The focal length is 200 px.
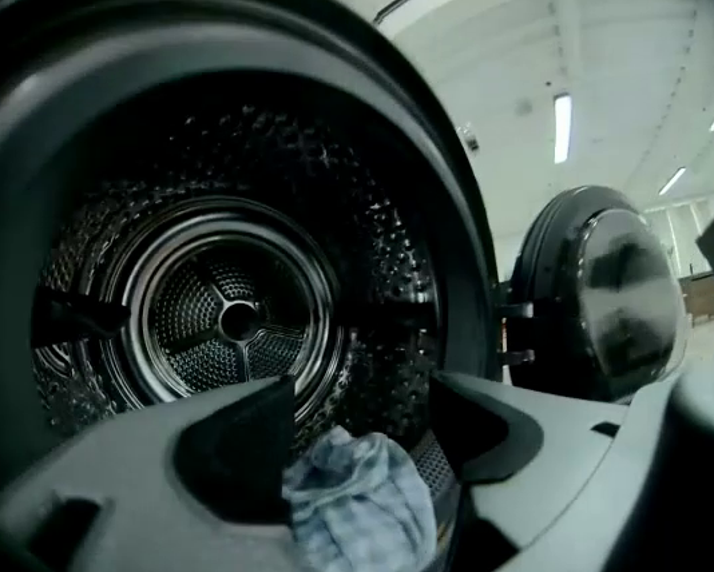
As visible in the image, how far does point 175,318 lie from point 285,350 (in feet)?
0.92

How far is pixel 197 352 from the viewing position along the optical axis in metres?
0.37

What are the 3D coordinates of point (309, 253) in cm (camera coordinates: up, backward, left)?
(9.3, -56.0, 13.5)

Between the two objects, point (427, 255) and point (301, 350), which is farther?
point (301, 350)

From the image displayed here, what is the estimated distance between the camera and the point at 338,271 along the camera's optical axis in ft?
1.86

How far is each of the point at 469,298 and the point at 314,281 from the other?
1.391 feet

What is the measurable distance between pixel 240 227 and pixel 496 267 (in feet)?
1.77

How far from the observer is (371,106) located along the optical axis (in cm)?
10.5

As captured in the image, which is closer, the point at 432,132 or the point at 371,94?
the point at 371,94

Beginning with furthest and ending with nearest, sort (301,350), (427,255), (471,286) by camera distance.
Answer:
(301,350) > (427,255) > (471,286)

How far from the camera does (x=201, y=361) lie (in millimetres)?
376

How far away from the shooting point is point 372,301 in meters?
0.49

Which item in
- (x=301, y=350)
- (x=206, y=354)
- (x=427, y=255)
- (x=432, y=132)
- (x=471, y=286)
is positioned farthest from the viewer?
(x=301, y=350)

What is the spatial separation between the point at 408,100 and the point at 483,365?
32.4cm

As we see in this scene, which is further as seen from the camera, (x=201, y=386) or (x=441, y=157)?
(x=201, y=386)

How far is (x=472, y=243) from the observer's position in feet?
0.74

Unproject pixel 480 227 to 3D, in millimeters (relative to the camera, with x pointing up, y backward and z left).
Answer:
(78, -242, -167)

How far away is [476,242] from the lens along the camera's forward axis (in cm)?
22.9

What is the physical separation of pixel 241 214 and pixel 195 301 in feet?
0.76

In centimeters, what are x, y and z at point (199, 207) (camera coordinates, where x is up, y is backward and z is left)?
(16.9, -36.0, 34.6)

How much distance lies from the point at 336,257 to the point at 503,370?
0.45 m

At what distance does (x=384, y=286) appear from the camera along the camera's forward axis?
0.45 meters

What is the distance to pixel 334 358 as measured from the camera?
578 millimetres
